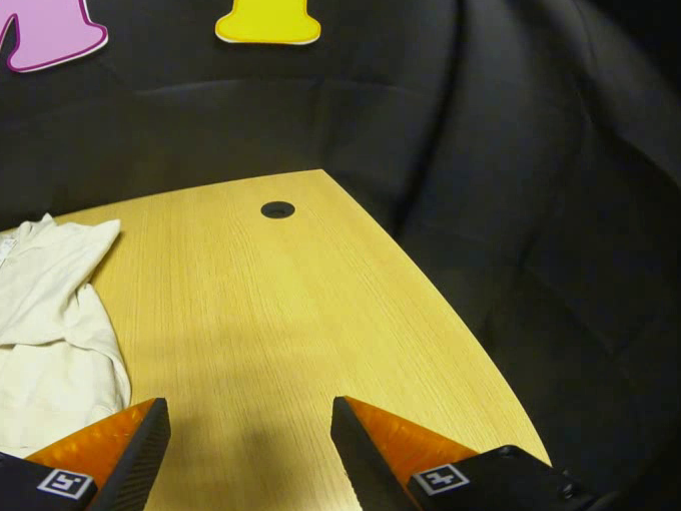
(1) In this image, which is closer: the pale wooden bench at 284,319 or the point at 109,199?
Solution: The pale wooden bench at 284,319 is nearer the lens.
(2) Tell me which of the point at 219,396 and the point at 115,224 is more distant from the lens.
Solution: The point at 115,224 is further away.
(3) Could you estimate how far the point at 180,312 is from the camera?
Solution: I'd estimate 318 mm.
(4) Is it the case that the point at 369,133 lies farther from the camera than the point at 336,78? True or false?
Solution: true
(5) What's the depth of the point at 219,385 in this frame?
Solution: Its depth is about 255 mm.
